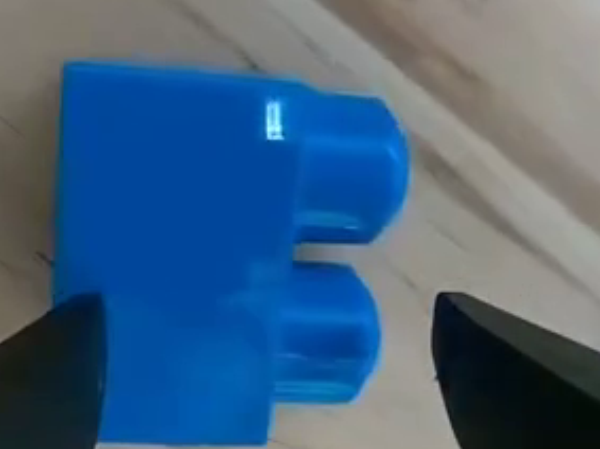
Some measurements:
Camera-to-big blue brick seen at (221, 253) range? (Unit: m) Just the number.
0.110

What's the camera depth reading for the spot at (433, 255)? (Unit: m) Just the number.
0.153

How far away from the viewer does the spot at (107, 229) sit? (Unit: m) Just the number.
0.105

Estimate the camera's range to the spot at (283, 342). (Unit: m) Just the number.
0.120

What's the distance from my viewpoint to the spot at (30, 308)? (Unit: m) Just the number.
0.137

Where along the depth axis is the spot at (389, 151), counting from the camera? (Unit: m) Just the number.
0.116

Say the depth of the spot at (79, 227). (Unit: m) Just the number.
0.104

